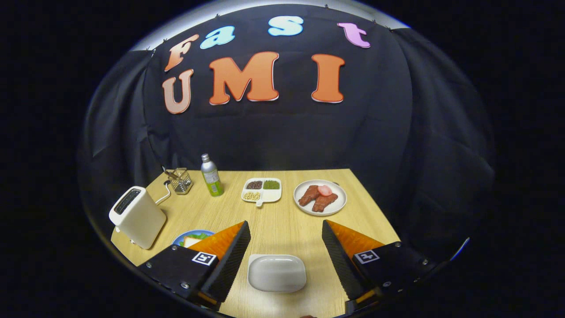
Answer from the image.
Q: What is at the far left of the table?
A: a white toaster
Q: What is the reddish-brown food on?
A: a round white plate
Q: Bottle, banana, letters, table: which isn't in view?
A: banana
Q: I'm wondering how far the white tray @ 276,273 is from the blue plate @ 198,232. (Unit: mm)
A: Around 253 mm.
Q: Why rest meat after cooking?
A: Resting helps the meat keep its juices when it is cut.
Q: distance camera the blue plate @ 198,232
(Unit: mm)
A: Around 321 mm.
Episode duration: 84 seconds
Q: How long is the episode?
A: 84 seconds
